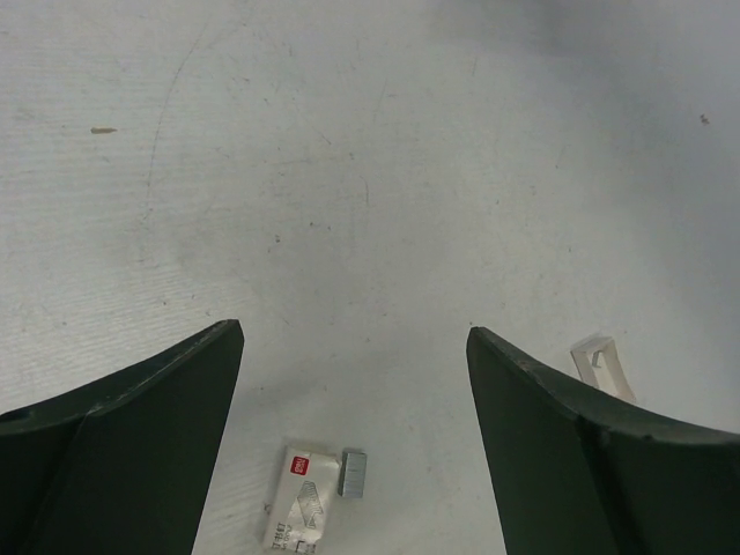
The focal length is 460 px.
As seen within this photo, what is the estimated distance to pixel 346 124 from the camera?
0.305 m

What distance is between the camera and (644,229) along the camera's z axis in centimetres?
38.7

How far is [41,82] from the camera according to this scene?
24.5cm

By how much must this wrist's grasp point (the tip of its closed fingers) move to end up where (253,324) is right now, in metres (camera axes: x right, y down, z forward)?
(-0.060, 0.007, 0.112)

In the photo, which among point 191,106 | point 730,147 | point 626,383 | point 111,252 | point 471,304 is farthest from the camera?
point 730,147

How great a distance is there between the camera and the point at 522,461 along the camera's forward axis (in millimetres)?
95

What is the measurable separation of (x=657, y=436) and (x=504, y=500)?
5.5cm

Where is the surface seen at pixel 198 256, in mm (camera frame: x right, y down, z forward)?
(-96, -15, 257)

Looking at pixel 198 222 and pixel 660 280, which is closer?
pixel 198 222

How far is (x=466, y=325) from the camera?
309 mm

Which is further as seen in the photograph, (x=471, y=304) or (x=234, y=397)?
(x=471, y=304)

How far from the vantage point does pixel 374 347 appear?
28.4 centimetres

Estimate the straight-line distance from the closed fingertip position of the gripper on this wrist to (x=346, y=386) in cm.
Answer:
13.2

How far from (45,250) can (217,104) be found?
5.00 inches

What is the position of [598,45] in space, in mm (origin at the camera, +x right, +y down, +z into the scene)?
(210, -216, 409)

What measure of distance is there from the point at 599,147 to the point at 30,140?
407mm

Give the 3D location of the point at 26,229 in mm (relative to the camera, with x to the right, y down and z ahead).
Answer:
(-175, -27, 231)

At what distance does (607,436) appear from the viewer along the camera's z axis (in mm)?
63

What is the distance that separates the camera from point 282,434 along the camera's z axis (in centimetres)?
25.6

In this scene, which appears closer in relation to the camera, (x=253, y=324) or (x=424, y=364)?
(x=253, y=324)

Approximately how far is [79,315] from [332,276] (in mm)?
138

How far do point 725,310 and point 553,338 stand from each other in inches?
7.90

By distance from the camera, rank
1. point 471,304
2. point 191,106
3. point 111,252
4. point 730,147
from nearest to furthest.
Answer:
point 111,252 < point 191,106 < point 471,304 < point 730,147

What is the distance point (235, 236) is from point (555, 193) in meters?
0.249

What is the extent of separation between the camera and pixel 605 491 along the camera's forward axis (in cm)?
6.2

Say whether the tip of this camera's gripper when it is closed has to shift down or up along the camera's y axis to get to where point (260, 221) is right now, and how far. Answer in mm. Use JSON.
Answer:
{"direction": "up", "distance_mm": 54}

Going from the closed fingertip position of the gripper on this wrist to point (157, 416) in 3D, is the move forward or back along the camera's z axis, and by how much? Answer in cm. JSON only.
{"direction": "back", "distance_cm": 5.6}
